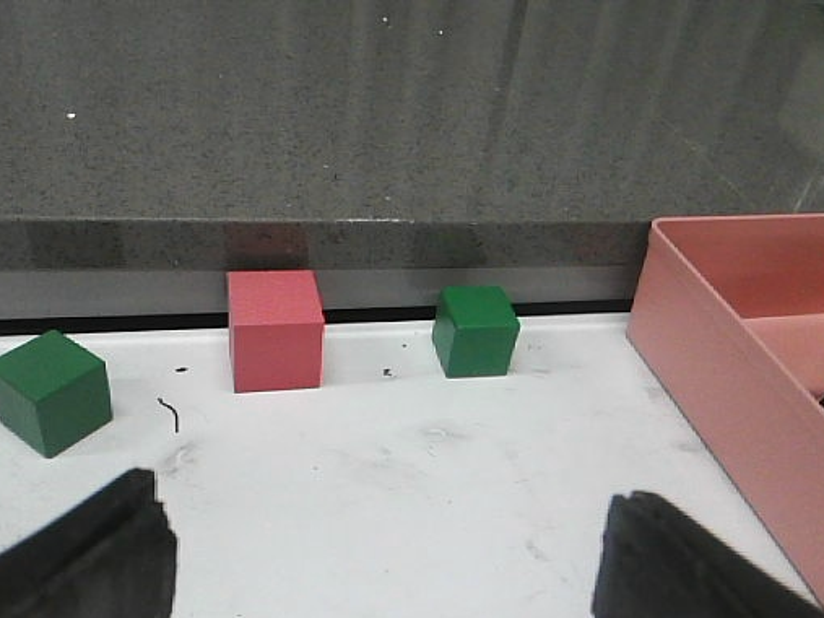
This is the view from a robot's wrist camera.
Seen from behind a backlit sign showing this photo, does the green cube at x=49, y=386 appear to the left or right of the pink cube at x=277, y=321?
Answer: Right.
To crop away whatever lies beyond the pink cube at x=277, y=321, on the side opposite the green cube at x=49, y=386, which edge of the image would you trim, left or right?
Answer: Right.
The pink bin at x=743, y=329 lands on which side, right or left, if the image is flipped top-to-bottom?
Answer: Right.
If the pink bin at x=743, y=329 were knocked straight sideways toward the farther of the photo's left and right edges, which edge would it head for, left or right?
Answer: Left.
